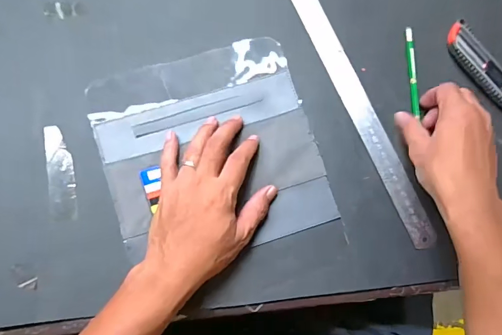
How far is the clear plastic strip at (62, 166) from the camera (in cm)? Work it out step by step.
Opposite edges: (56, 126), (63, 219)
Physical size: about 9.6 cm
Apparent size = sqrt((63 - 56)^2 + (219 - 126)^2) = 93 px
Focal length: about 380 px
Depth = focal length * physical size / apparent size = 380 * 9.6 / 93 = 39.2 cm
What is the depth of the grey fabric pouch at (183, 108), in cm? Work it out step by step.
Opposite edges: (107, 182), (309, 126)
Physical size: about 22.6 cm
Apparent size = sqrt((309 - 107)^2 + (182 - 126)^2) = 210 px
Depth = focal length * physical size / apparent size = 380 * 22.6 / 210 = 40.9 cm
